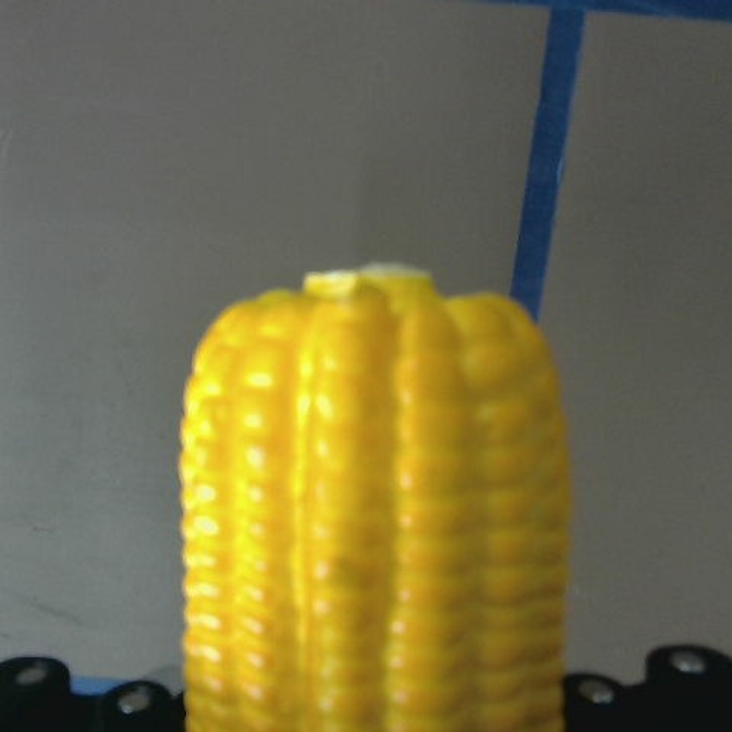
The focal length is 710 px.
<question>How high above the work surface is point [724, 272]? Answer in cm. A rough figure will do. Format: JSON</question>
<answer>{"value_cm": 0}</answer>
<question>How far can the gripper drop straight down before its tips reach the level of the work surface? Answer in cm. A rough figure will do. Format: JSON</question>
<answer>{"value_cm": 7}</answer>
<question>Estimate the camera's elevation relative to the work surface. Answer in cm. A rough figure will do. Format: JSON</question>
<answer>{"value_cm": 21}</answer>
